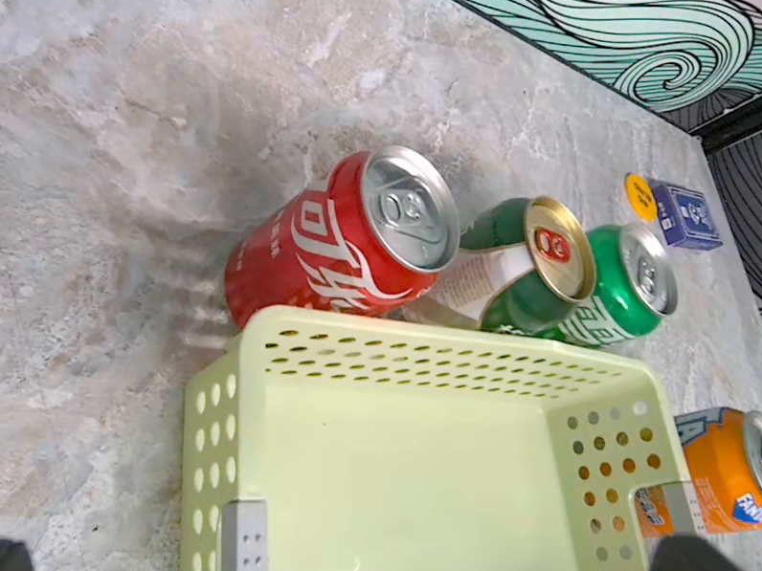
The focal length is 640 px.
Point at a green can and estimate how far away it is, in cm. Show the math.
Location: (636, 287)
Opposite edges: (594, 346), (651, 230)
Size in the image = √((651 - 594)² + (346 - 230)²) = 129 px
Physical size ≈ 7.4 cm
Distance from the camera = focal length · physical size / size in the image = 640 · 7.4 / 129 = 36.7 cm
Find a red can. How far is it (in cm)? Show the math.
Location: (355, 248)
Opposite edges: (297, 195), (386, 311)
Size in the image = √((386 - 297)² + (311 - 195)²) = 146 px
Physical size ≈ 6.0 cm
Distance from the camera = focal length · physical size / size in the image = 640 · 6.0 / 146 = 26.3 cm
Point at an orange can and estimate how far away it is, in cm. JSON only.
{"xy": [745, 478], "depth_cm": 35.9}
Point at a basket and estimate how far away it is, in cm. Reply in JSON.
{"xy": [413, 559], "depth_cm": 33.8}
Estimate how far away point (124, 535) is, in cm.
26.4
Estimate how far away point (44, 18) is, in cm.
33.2
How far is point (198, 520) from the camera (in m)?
0.259
